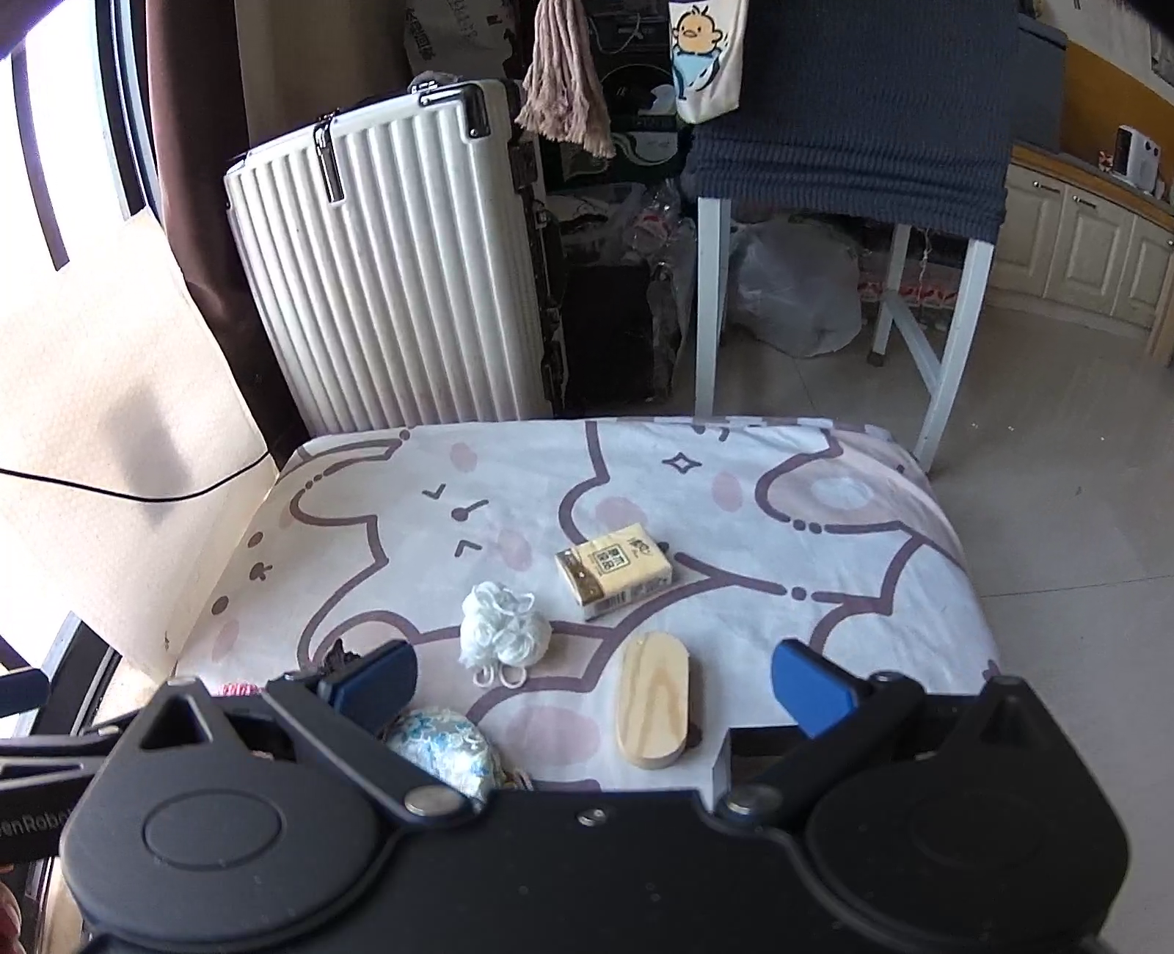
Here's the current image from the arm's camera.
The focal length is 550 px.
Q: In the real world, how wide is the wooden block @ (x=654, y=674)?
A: about 45 millimetres
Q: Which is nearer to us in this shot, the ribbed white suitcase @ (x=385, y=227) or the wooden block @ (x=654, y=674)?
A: the wooden block
